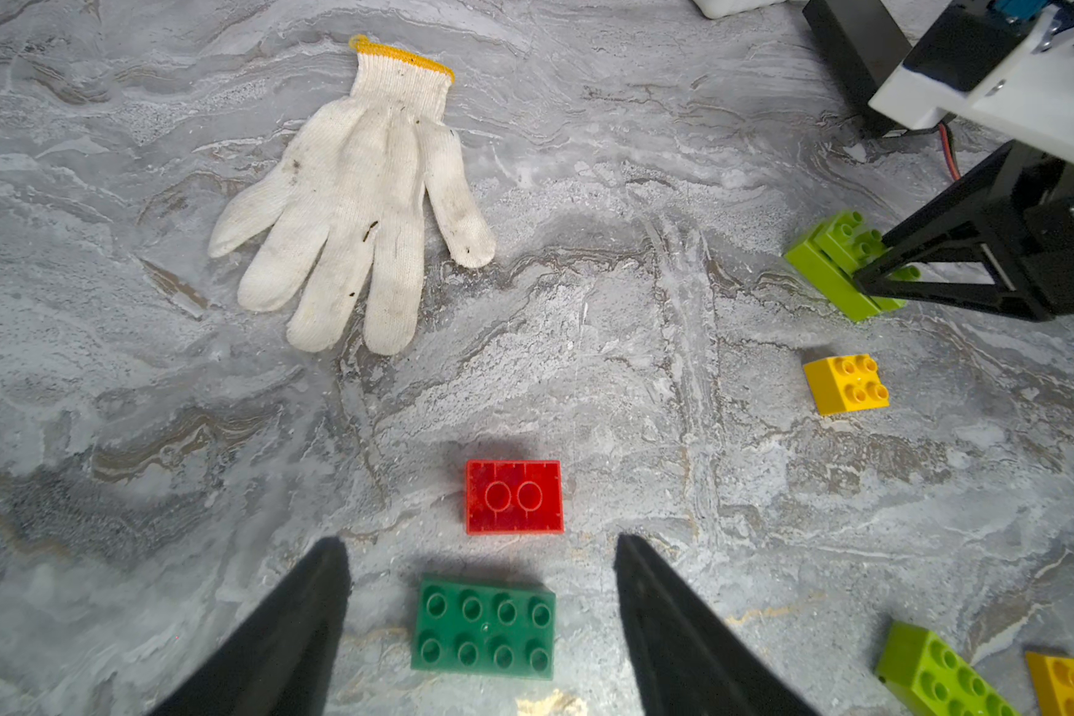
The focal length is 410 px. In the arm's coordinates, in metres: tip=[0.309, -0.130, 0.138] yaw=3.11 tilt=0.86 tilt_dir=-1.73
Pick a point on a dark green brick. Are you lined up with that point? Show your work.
Dark green brick: at (482, 627)
Spot straight below the gripper: (448, 531)
Gap right in the picture ≈ 0.015 m
Gap up in the picture ≈ -0.037 m
Picture right, in the arm's axes = (cos(yaw), sin(yaw)) = (cos(3.11), sin(3.11)) = (-1.000, 0.032)
Picture up, in the arm's axes = (-sin(yaw), cos(yaw)) = (-0.032, -1.000)
Move = gap right × picture right + gap up × picture up = 0.015 × (-1.000, 0.032) + (-0.037) × (-0.032, -1.000) = (-0.014, 0.037) m
Target = tip + move = (0.309, -0.130) + (-0.014, 0.037) = (0.295, -0.093) m
Distance to move = √((-0.014)² + 0.037²) = 0.040 m
Lined up (within 0.02 m)? 0.040 ≥ 0.02, so no
